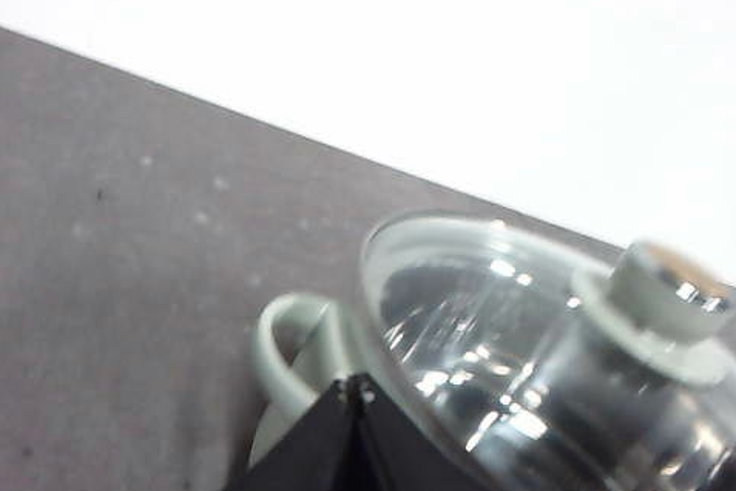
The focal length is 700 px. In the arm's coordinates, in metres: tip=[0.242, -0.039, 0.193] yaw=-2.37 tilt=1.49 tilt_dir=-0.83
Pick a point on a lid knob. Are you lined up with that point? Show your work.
Lid knob: pixel (659, 289)
Where the gripper would land if lowered vertically: below the picture
Offset right in the picture ≈ 0.125 m
Offset up in the picture ≈ 0.130 m
Picture right, in the arm's axes = (cos(yaw), sin(yaw)) = (cos(-2.37), sin(-2.37)) = (-0.717, -0.697)
Picture up, in the arm's axes = (-sin(yaw), cos(yaw)) = (0.697, -0.717)
Move = offset right × picture right + offset up × picture up = 0.125 × (-0.717, -0.697) + 0.130 × (0.697, -0.717) = (0.001, -0.180) m
Target = tip + move = (0.242, -0.039) + (0.001, -0.180) = (0.243, -0.219) m
Length of the move = √(0.001² + (-0.180)²) = 0.180 m
Lined up (within 0.02 m)? 0.180 ≥ 0.02, so no
